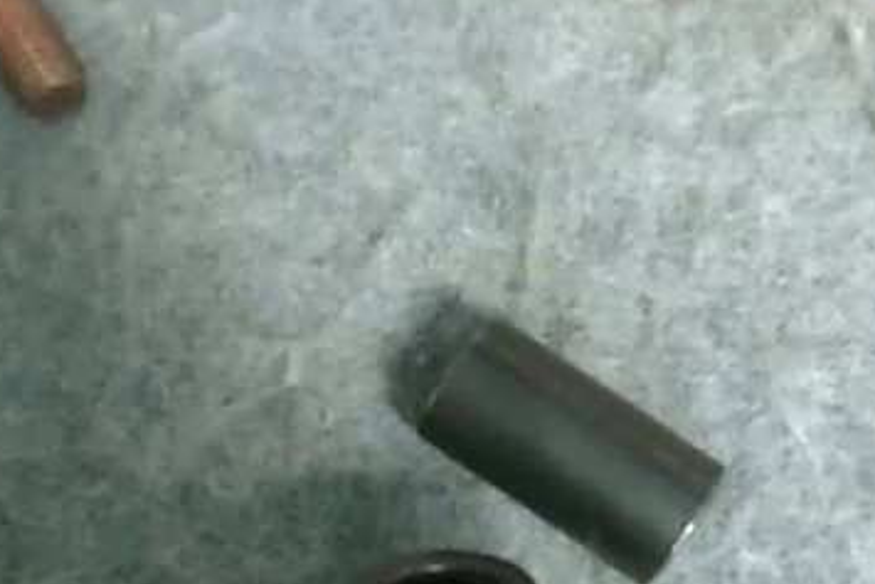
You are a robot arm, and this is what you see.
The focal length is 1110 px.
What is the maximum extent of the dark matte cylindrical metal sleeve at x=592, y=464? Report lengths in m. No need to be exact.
approximately 0.03 metres
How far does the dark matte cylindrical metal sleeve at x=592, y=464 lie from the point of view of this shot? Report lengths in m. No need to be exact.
approximately 0.12 metres
